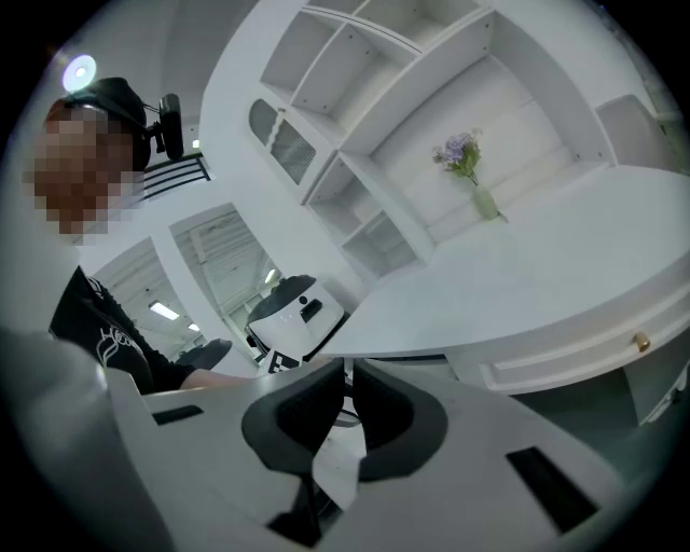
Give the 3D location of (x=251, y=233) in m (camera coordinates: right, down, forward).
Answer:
(-1.862, -0.868, 2.839)

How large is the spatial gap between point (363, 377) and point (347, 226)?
31.08 inches

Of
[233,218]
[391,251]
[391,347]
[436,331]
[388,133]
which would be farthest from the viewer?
[233,218]

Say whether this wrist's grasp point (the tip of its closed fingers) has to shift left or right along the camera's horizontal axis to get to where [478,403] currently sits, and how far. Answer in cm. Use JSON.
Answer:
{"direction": "right", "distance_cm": 5.8}

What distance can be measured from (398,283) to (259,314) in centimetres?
80.5

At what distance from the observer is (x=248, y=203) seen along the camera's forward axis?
4.734ft

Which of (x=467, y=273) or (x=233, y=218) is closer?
(x=467, y=273)

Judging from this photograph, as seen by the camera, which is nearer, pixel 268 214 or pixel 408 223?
pixel 408 223

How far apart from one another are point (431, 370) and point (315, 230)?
107.7cm

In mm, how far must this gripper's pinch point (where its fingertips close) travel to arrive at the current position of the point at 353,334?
401

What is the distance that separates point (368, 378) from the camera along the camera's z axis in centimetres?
8.5

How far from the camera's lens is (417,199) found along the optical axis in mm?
657

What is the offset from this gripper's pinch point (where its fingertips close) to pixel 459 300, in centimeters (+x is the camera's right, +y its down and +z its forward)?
(22.5, -1.0, 17.1)

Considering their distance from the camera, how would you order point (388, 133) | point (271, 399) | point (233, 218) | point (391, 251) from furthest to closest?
point (233, 218), point (391, 251), point (388, 133), point (271, 399)

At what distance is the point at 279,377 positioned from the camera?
7.5 cm

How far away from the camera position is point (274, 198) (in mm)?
1205

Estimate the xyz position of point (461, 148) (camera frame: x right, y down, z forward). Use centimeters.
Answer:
(33.9, -38.5, 34.5)

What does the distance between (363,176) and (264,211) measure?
121.6 cm

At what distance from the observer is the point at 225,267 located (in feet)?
10.11

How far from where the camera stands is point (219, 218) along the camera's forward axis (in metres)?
1.72

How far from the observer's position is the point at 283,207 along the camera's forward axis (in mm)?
1200

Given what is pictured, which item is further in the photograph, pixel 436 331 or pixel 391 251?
pixel 391 251

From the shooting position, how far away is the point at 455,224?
60.6 cm

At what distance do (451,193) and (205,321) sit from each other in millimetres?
1928

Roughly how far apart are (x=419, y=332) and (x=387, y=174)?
2.291 ft

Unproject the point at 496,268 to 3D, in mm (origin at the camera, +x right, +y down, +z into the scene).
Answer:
(300, -18, 260)

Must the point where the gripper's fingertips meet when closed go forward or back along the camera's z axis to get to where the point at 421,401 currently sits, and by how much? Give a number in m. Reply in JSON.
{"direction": "back", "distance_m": 0.053}
